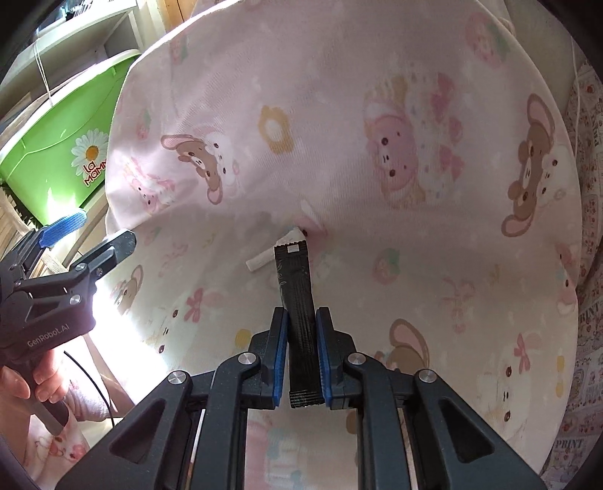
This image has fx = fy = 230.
> In this picture, how far from the camera is the point at [420, 287], in mm?
153 millimeters
> How do the point at [397, 250] and the point at [431, 295] compare, which is closer to the camera?
The point at [431, 295]
> Let me check the distance from the point at [409, 345] to the point at [403, 158]. (Unit: mm)
117 millimeters
> If you stretched a string from the point at [311, 407] straight to the point at [431, 295], how long would it be, in mm?
113 millimeters
> distance the point at [397, 250] and the point at [306, 307]
(Unit: mm)
93 millimeters
